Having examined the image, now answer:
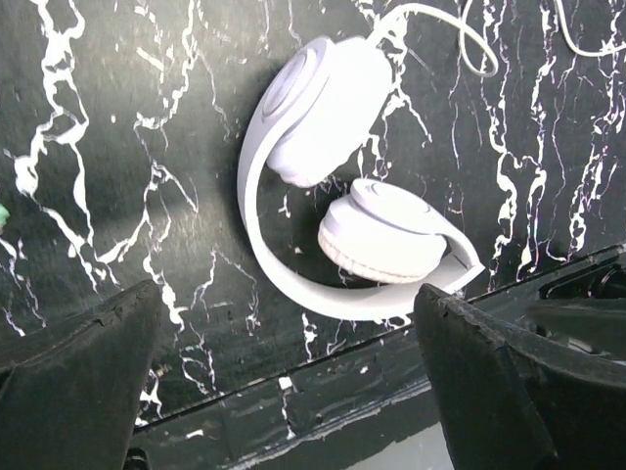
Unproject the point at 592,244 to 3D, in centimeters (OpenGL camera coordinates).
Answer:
(30.6, -1.0, -47.6)

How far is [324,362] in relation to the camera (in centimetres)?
35.7

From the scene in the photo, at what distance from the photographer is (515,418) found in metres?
0.083

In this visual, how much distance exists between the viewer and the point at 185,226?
0.903ft

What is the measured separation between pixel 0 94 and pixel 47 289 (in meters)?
0.113

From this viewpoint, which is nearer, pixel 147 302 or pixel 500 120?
pixel 147 302

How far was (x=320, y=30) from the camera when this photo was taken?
285 mm

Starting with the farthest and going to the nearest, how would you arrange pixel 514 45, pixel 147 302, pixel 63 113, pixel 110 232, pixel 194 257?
1. pixel 514 45
2. pixel 194 257
3. pixel 110 232
4. pixel 63 113
5. pixel 147 302

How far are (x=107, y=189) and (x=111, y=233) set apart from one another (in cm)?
2.8

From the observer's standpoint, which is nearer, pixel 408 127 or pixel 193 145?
pixel 193 145

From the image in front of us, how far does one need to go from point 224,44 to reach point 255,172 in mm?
88

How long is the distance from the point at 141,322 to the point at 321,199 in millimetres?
205

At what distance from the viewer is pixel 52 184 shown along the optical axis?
0.236m

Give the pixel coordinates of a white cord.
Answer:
(463,39)

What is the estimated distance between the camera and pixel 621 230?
0.494m

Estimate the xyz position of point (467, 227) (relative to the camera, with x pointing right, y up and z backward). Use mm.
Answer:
(138, 6, -387)

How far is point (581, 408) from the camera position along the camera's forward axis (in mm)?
65

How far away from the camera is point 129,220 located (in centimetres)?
25.9
